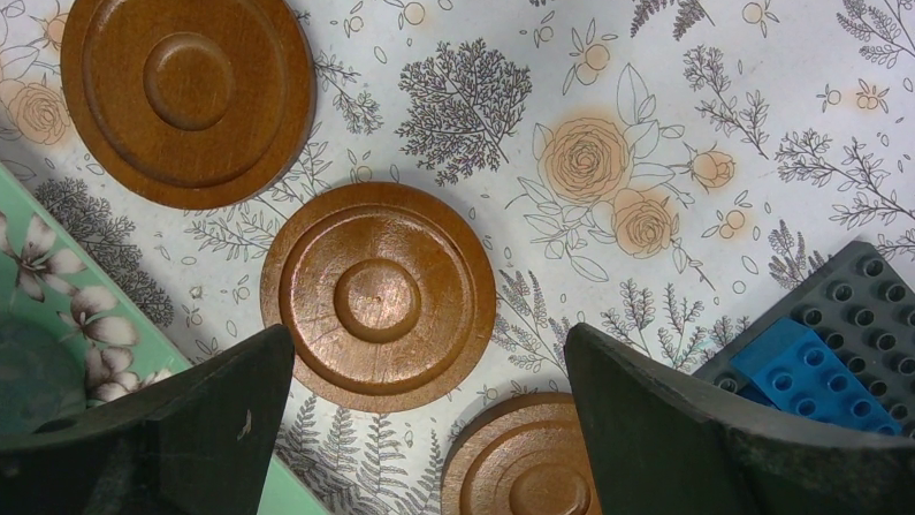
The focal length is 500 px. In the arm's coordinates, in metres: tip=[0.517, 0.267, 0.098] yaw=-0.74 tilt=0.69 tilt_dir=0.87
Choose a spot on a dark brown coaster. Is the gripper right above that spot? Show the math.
Dark brown coaster: at (378, 280)
Where the gripper would land: (436, 279)
Offset right in the picture ≈ -0.027 m
Offset up in the picture ≈ 0.000 m
Picture right, in the arm's axes = (cos(yaw), sin(yaw)) = (cos(-0.74), sin(-0.74)) = (0.738, -0.674)
Picture up, in the arm's axes = (-sin(yaw), cos(yaw)) = (0.674, 0.738)
Move = offset right × picture right + offset up × picture up = -0.027 × (0.738, -0.674) + 0.000 × (0.674, 0.738) = (-0.020, 0.018) m
Target = tip + move = (0.517, 0.267) + (-0.020, 0.018) = (0.497, 0.285) m
Distance to move = √((-0.020)² + 0.018²) = 0.027 m
Lined up (within 0.02 m)? 0.027 ≥ 0.02, so no
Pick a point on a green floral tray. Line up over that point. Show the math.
Green floral tray: at (18, 271)
Where the gripper would land: (436, 279)
Offset right in the picture ≈ -0.203 m
Offset up in the picture ≈ 0.004 m
Picture right, in the arm's axes = (cos(yaw), sin(yaw)) = (cos(-0.74), sin(-0.74)) = (0.738, -0.674)
Picture up, in the arm's axes = (-sin(yaw), cos(yaw)) = (0.674, 0.738)
Move = offset right × picture right + offset up × picture up = -0.203 × (0.738, -0.674) + 0.004 × (0.674, 0.738) = (-0.147, 0.140) m
Target = tip + move = (0.517, 0.267) + (-0.147, 0.140) = (0.370, 0.407) m
Distance to move = √((-0.147)² + 0.140²) = 0.203 m
Lined up before the move (within 0.02 m)? 0.203 ≥ 0.02, so no
